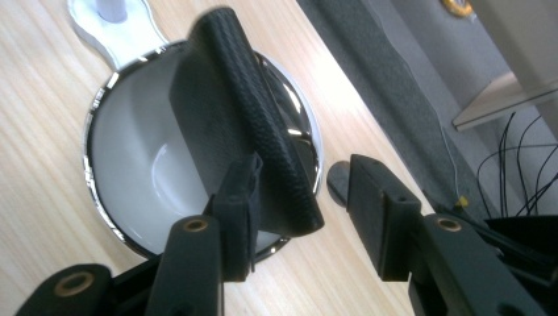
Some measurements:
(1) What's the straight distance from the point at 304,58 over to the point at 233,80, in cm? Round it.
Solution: 23
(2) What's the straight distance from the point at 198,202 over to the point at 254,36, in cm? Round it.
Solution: 19
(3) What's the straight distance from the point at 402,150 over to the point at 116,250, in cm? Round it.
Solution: 133
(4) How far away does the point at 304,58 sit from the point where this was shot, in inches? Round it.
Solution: 13
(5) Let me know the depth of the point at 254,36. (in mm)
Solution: 302
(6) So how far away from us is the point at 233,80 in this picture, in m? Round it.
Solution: 0.12
